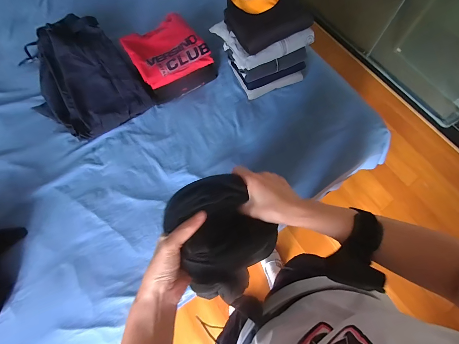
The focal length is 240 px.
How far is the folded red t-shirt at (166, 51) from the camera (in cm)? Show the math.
Edge pixels: (138, 71), (203, 39)
Physical span ≈ 27.8 cm
Apparent span = √((203 − 138)² + (71 − 39)²) = 72 px
Depth = focal length × physical span / apparent span = 240 × 27.8 / 72 = 92.7 cm
